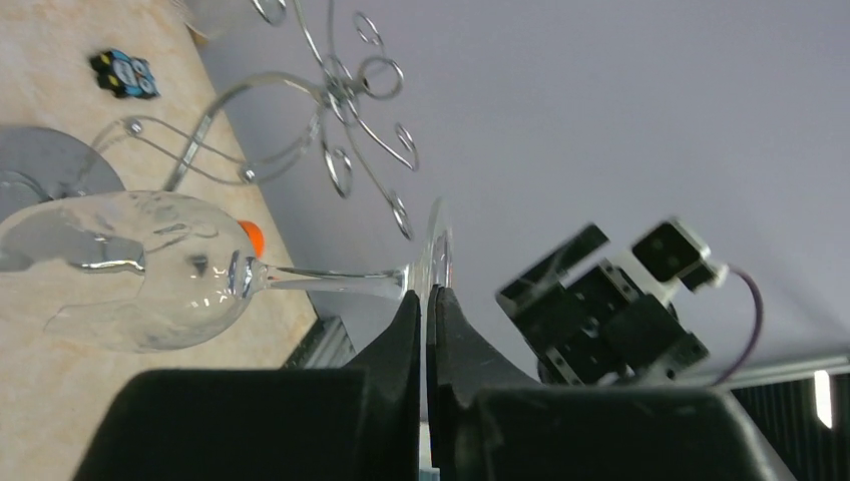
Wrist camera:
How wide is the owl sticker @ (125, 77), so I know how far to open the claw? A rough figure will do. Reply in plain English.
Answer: Approximately 66 mm.
